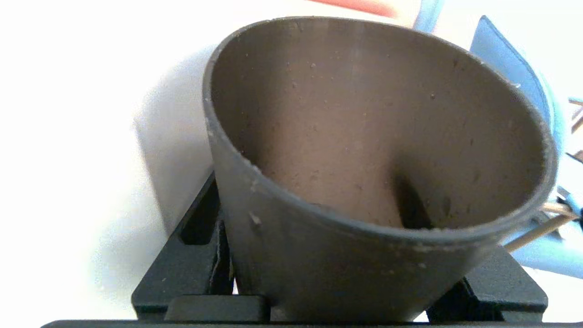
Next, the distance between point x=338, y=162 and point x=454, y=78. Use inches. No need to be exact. 2
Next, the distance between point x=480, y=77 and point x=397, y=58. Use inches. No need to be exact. 1
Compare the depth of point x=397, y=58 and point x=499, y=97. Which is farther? point x=397, y=58
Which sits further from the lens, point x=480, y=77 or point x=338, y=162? point x=338, y=162
